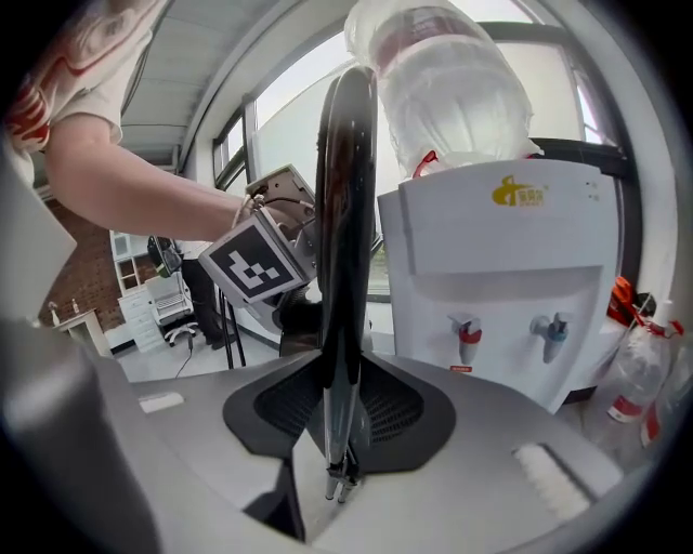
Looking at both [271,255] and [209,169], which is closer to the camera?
[271,255]

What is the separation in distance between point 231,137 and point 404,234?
253.2cm

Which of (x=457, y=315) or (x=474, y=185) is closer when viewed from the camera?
(x=474, y=185)

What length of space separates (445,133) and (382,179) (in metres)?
0.68

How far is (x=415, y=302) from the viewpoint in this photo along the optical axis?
0.18 metres

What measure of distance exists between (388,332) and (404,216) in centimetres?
51.5

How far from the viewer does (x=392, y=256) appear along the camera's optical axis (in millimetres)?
177

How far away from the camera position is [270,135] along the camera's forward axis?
3.465 ft

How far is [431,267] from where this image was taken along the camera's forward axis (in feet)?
0.52

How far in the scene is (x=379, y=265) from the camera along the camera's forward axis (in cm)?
94.9

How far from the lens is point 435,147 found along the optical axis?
17.6 cm

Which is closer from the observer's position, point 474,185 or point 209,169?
point 474,185

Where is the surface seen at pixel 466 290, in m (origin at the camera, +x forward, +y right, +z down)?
(0.158, 0.139, 0.020)

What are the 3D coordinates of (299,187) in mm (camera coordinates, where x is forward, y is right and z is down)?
(154, -44, -87)

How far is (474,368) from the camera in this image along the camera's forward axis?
0.569 feet

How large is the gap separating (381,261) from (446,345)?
770mm

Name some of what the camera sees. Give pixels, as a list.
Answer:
- large bottle (455, 87)
- white water dispenser (498, 272)

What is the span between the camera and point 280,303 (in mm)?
144
